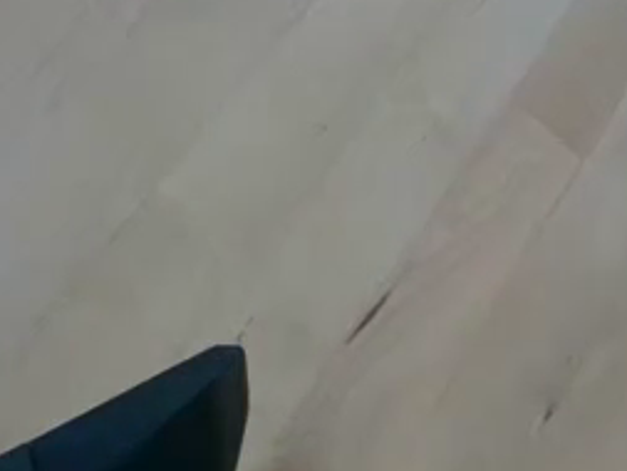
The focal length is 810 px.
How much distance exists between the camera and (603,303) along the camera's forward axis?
0.351 metres

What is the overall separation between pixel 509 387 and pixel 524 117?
0.125 metres

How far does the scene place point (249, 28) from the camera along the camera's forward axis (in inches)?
13.63

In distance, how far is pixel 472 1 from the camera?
373 mm

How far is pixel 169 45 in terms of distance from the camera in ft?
1.108

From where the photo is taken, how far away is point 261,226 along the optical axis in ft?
1.075

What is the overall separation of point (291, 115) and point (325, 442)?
134 millimetres

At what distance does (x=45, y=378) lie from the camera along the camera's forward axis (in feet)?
0.982

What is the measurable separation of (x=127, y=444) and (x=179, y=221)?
246 mm

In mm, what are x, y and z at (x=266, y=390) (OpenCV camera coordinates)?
(-17, 59, 313)

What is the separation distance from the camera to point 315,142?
13.41 inches

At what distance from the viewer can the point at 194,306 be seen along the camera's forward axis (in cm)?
31.5

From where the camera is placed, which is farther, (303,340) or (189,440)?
(303,340)

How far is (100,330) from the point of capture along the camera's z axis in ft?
1.005

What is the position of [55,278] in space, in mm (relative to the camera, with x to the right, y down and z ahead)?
(-92, 16, 308)

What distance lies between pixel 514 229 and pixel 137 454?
292mm

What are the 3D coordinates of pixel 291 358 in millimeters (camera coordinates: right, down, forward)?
(-8, 48, 318)

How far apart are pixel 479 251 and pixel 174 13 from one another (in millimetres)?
161

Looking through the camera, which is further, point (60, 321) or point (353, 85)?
point (353, 85)

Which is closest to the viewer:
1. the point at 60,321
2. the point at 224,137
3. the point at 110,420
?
the point at 110,420

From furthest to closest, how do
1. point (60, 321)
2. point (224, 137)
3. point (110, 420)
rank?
point (224, 137) > point (60, 321) > point (110, 420)

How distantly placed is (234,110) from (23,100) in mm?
78

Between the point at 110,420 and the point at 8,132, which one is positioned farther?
the point at 8,132
